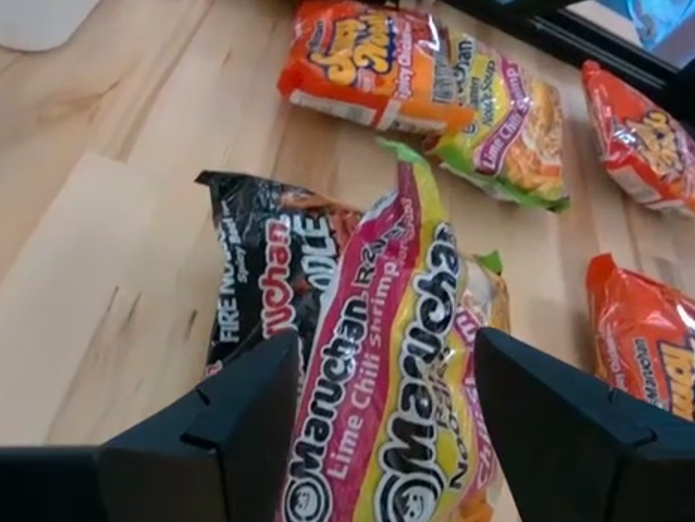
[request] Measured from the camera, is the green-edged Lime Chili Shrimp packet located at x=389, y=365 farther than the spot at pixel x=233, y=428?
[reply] yes
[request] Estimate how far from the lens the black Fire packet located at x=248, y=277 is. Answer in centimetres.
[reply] 20.5 cm
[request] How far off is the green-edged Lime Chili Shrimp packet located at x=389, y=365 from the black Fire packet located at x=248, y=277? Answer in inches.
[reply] 3.6 in
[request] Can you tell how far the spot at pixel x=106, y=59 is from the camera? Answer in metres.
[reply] 0.292 m
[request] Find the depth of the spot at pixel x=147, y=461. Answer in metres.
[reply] 0.039 m
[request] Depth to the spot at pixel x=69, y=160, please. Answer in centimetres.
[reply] 24.8 cm
